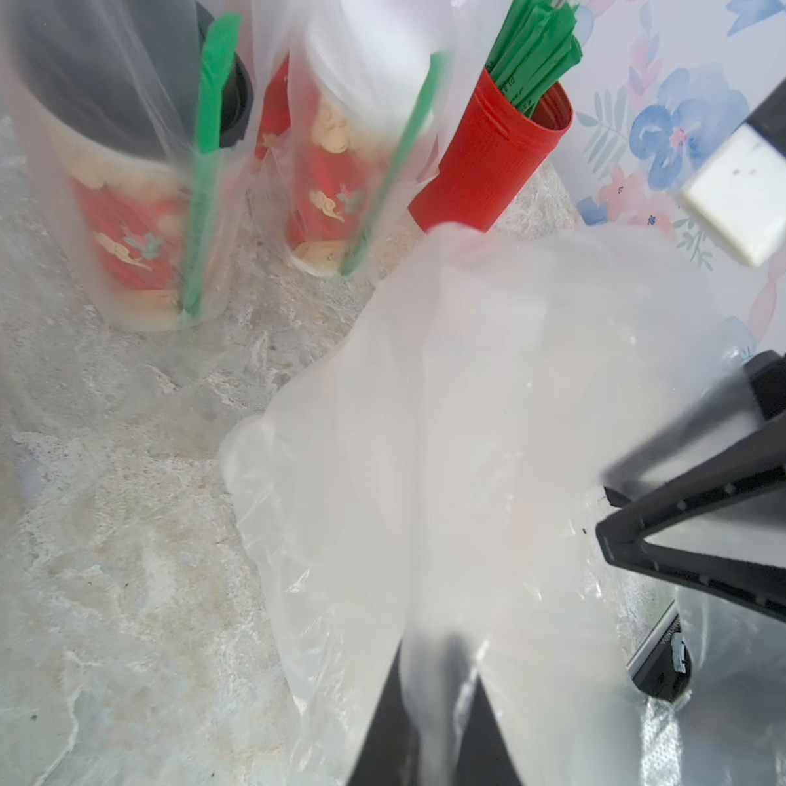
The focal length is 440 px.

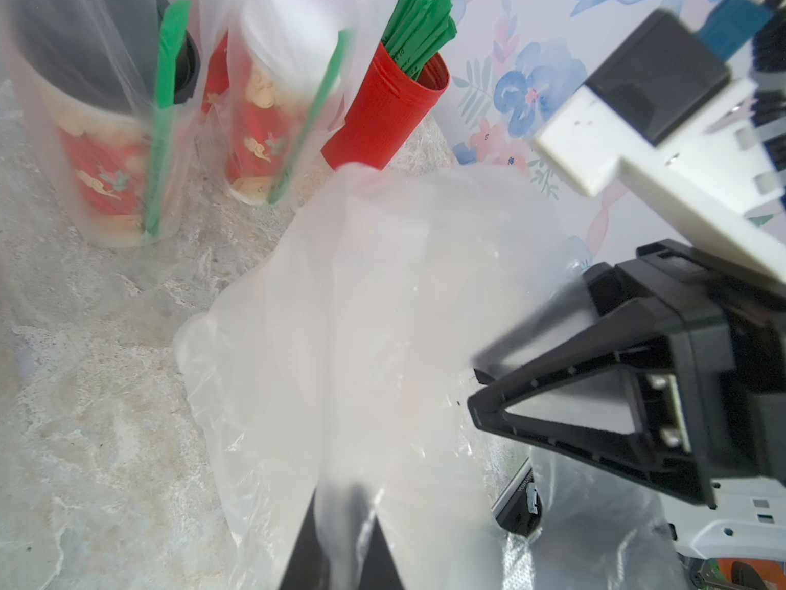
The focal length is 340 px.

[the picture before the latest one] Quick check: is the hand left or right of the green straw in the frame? Right
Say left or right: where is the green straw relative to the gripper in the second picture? Left
